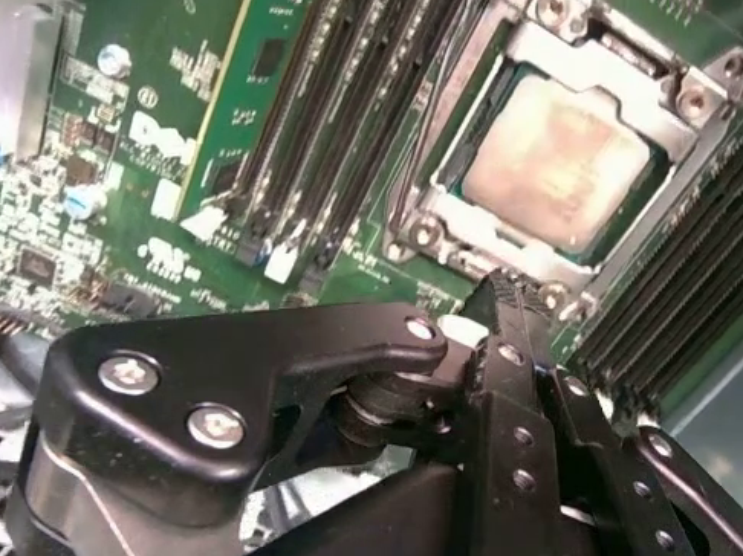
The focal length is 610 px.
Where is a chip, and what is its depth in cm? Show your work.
Position in the image: (558, 164)
Opposite edges: (520, 228), (599, 92)
Apparent size = √((599 − 520)² + (228 − 92)²) = 157 px
Actual size ≈ 4.3 cm
Depth = focal length × actual size ÷ apparent size = 610 × 4.3 ÷ 157 = 16.7 cm
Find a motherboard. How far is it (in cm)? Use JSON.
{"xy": [197, 148], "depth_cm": 14.4}
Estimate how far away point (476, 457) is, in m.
0.083
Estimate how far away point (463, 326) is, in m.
0.136
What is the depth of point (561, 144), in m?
0.168
